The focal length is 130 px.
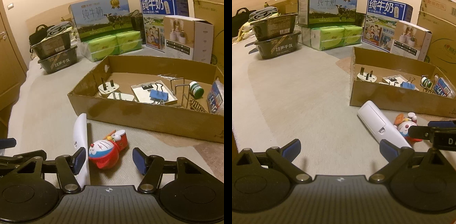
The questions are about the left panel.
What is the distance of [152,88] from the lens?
1.041ft

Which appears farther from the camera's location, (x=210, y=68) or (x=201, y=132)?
(x=210, y=68)

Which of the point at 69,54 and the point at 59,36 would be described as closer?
the point at 59,36

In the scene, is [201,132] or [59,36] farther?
[59,36]

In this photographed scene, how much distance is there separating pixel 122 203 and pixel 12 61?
190.6cm

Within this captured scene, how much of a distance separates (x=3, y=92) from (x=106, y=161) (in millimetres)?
1995

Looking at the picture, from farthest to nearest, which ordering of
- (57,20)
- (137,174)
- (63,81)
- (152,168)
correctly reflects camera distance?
(57,20) > (63,81) > (137,174) > (152,168)

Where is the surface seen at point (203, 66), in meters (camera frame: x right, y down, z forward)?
(0.255, -0.130, 0.275)

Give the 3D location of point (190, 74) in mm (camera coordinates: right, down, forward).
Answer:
(227, -111, 311)

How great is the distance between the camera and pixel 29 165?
0.071 meters

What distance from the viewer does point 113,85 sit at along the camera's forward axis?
0.319m

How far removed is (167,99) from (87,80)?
189 mm

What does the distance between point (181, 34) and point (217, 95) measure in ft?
0.748

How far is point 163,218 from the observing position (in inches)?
1.33

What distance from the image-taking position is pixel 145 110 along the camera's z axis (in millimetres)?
195

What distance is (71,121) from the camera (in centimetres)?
28.2

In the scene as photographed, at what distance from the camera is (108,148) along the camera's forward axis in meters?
0.172

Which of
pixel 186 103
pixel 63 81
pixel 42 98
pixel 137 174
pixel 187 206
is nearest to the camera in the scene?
pixel 187 206

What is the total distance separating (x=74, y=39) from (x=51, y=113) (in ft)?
1.648

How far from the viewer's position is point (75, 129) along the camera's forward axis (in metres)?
0.227

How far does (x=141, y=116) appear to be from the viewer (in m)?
0.208

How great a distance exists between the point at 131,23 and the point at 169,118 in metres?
0.577

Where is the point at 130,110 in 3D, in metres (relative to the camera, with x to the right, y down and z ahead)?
(0.030, -0.002, 0.207)
